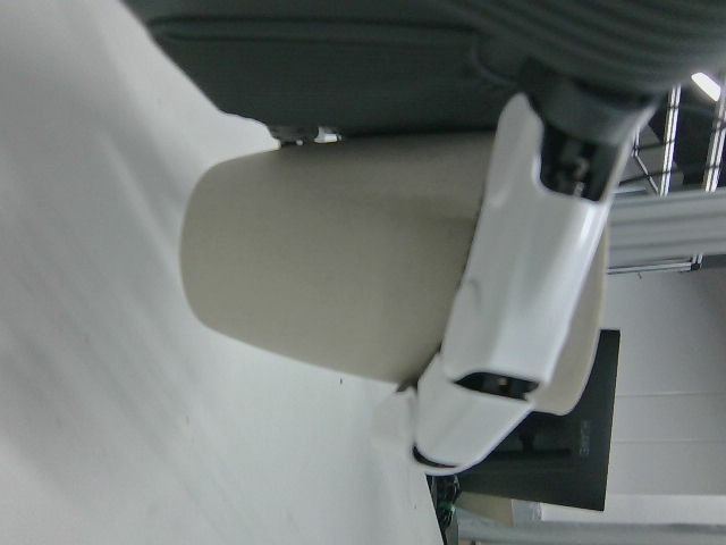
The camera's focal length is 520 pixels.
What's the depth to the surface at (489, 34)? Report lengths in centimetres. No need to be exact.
7
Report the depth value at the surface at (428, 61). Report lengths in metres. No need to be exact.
0.08
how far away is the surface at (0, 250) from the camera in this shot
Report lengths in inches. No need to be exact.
7
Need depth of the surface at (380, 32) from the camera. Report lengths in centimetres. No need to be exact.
7
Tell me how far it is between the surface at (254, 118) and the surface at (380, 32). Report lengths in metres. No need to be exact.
0.04
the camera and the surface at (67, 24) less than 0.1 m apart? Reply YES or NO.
NO
